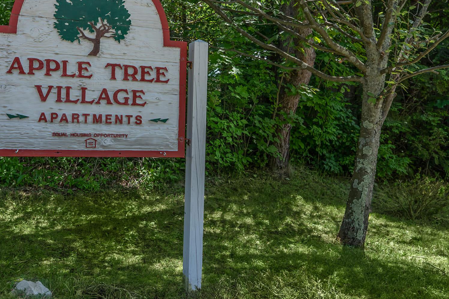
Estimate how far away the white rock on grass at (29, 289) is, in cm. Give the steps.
Edges: (11, 290), (52, 293)
Real size ≈ 28.4 cm
Size in pixels = √((52 - 11)² + (293 - 290)²) = 41 px
Focal length ≈ 470 px
Depth = focal length · real size / size in pixels = 470 · 28.4 / 41 = 325.6 cm
